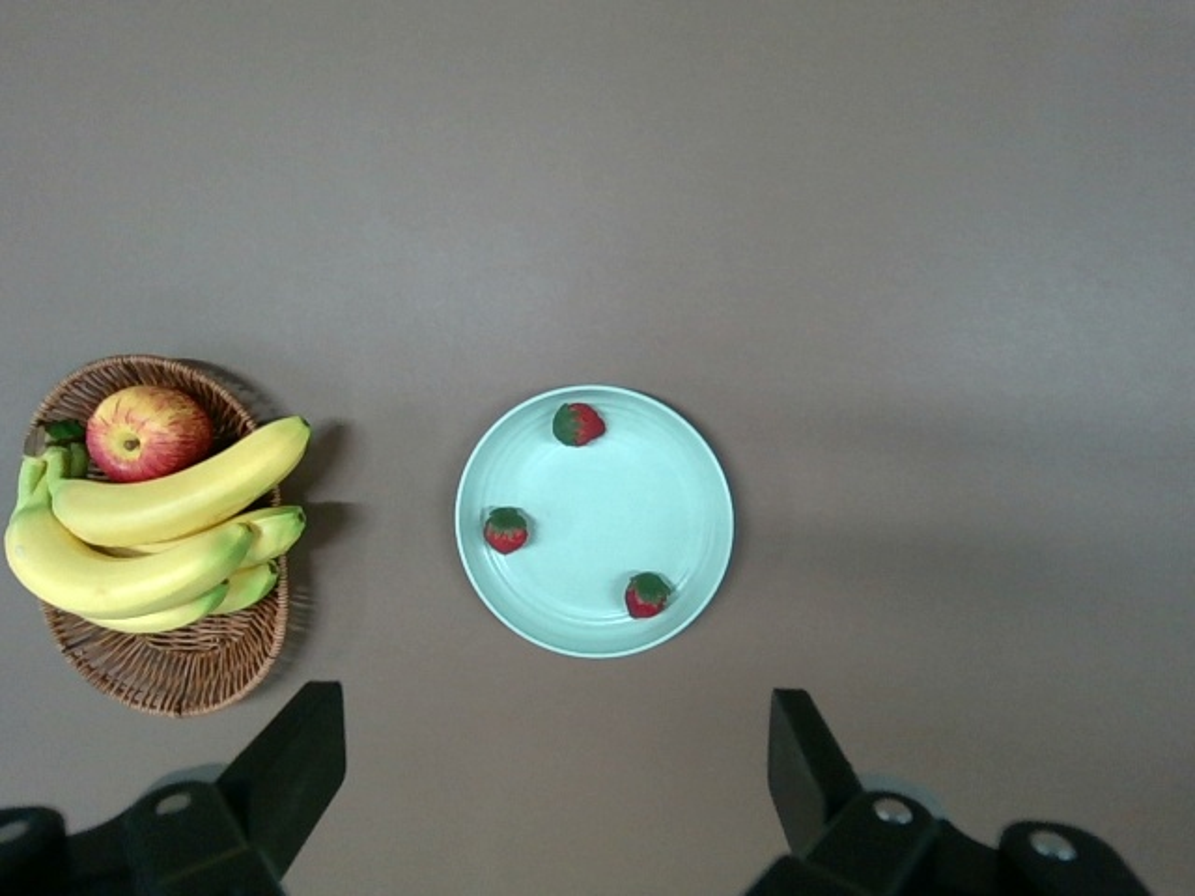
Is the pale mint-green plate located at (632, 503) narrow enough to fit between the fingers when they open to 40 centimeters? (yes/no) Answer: yes
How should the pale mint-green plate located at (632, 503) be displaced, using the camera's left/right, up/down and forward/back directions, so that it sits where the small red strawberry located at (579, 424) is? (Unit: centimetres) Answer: 3.7 centimeters left / 5.6 centimeters up / 3.1 centimeters back
